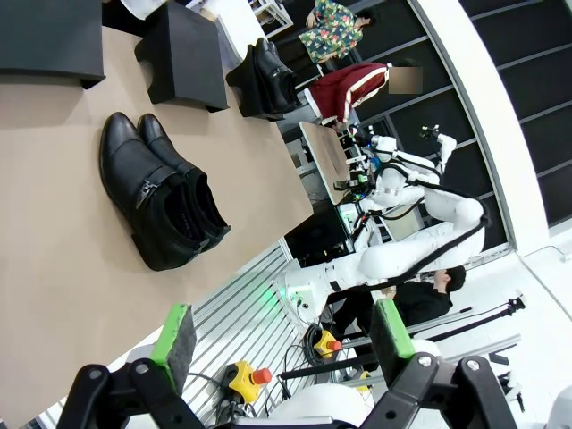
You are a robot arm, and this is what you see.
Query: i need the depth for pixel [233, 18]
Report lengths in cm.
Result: Approximately 127.6 cm.
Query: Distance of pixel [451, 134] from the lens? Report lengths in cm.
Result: Close to 410.9 cm.
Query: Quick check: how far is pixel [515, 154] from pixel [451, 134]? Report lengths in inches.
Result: About 38.8 in apart.
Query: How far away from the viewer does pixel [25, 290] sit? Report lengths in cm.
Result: Maybe 27.9 cm.
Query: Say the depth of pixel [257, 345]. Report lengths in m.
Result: Estimated at 0.871 m.
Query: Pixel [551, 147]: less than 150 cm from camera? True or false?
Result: False
